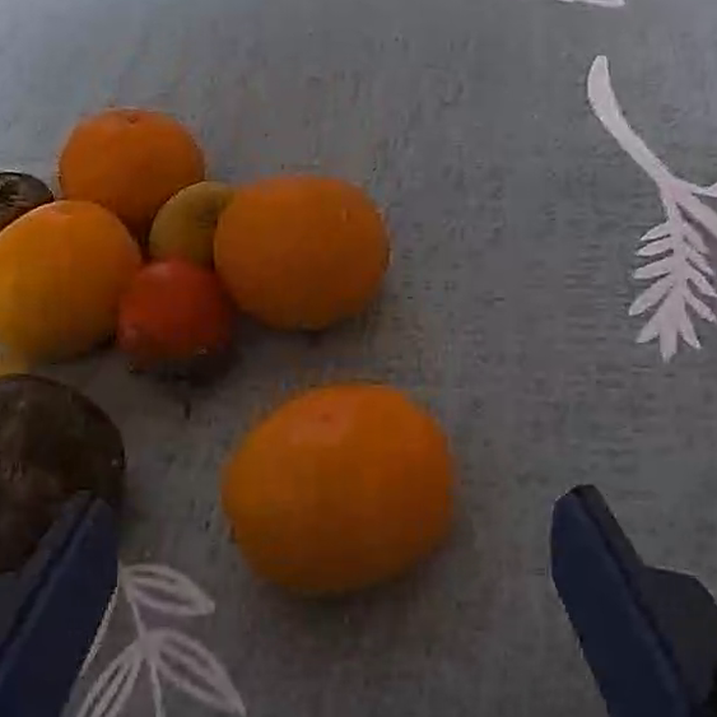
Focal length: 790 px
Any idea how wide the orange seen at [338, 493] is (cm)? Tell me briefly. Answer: Probably around 4.0 centimeters.
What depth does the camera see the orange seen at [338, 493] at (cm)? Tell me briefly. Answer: 12.7 centimeters or so.
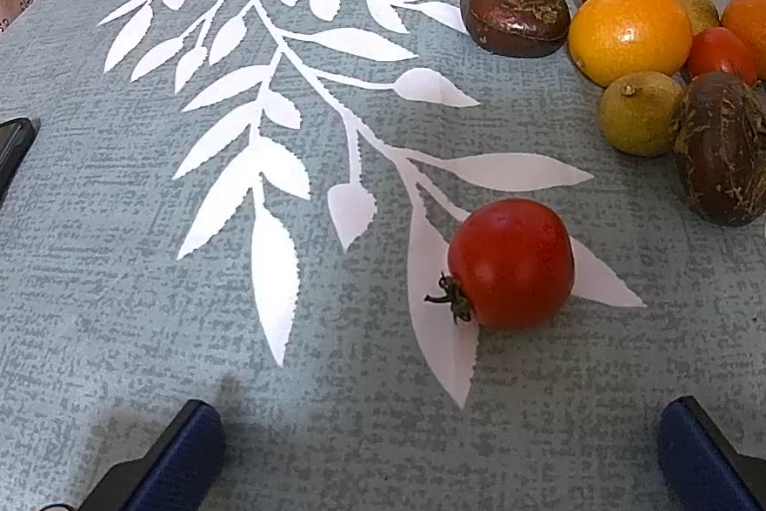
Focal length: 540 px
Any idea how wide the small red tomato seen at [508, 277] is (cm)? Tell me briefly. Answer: Probably around 2.9 centimeters.
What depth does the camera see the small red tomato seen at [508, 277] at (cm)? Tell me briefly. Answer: 11.1 centimeters or so.
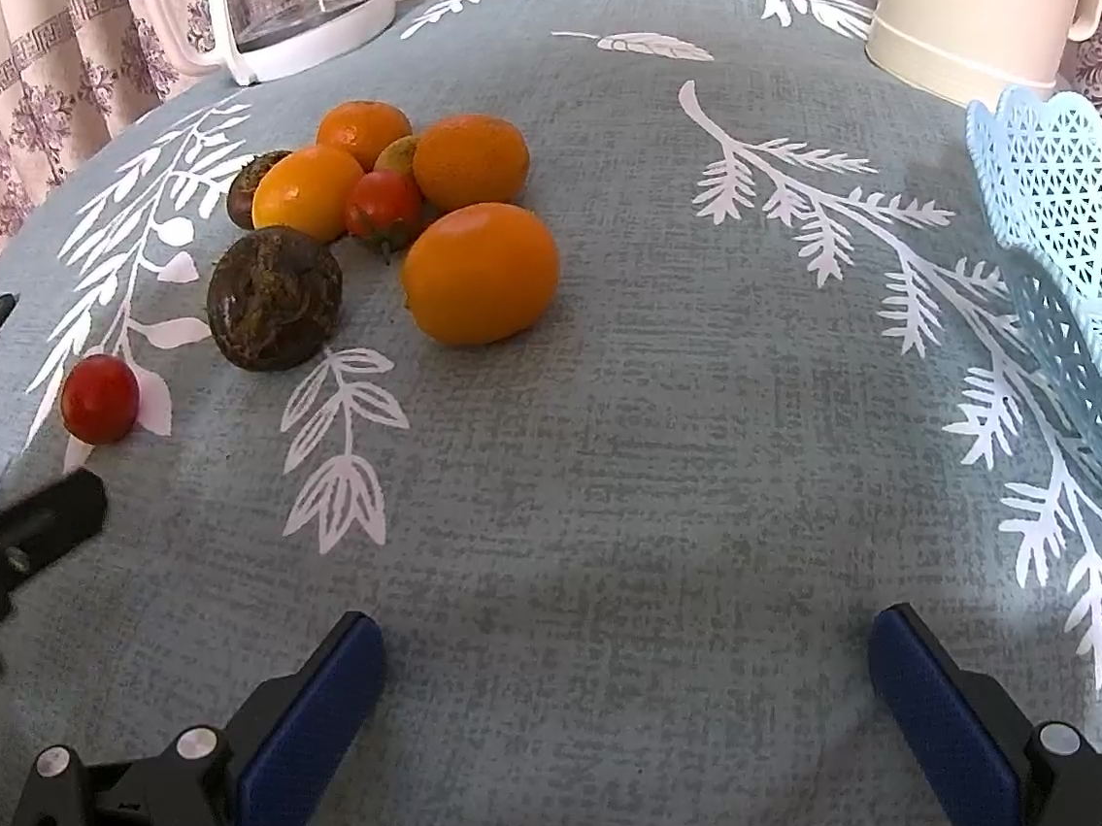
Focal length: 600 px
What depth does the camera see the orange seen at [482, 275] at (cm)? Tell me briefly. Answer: 13.9 centimeters or so.
